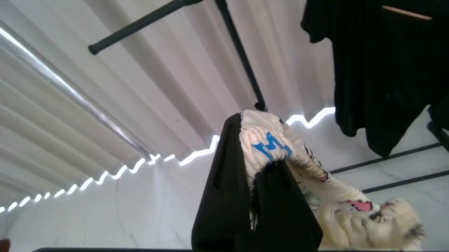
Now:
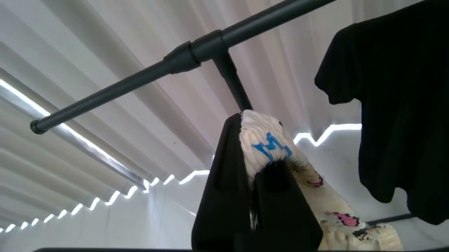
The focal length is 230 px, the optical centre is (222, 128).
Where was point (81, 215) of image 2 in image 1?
[89, 190]
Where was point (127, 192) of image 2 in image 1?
[133, 167]
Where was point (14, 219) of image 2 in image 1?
[28, 191]
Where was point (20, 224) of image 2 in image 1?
[34, 196]
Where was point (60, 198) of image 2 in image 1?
[71, 171]
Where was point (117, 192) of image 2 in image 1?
[124, 166]
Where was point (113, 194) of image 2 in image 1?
[120, 168]
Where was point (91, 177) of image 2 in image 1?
[101, 149]
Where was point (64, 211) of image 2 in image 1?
[75, 186]
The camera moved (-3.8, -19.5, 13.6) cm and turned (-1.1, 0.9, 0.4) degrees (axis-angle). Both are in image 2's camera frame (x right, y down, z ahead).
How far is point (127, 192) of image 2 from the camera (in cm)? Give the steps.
In image 1: (133, 167)
Lens distortion: small
With the camera's turn undone = (133, 167) rotated by (1.1, -0.9, -0.4) degrees = (129, 163)
Disparity in y = 163 − 192 = -29 px
Pixels from centre = 163 − 128 = 35 px
Depth = (focal length × move down − pixels from centre × move ahead) ÷ disparity = (230 × (-19.5) − 35 × 13.6) ÷ (-29) = (-4485 − 476) ÷ (-29) = -4961 ÷ (-29) = 171.1 cm
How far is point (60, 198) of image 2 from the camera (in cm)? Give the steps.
In image 1: (71, 171)
Lens distortion: small
With the camera's turn undone = (71, 171) rotated by (1.1, -0.9, -0.4) degrees = (67, 168)
Disparity in y = 168 − 198 = -30 px
Pixels from centre = 168 − 128 = 40 px
Depth = (focal length × move down − pixels from centre × move ahead) ÷ disparity = (230 × (-19.5) − 40 × 13.6) ÷ (-30) = (-4485 − 544) ÷ (-30) = -5029 ÷ (-30) = 167.6 cm
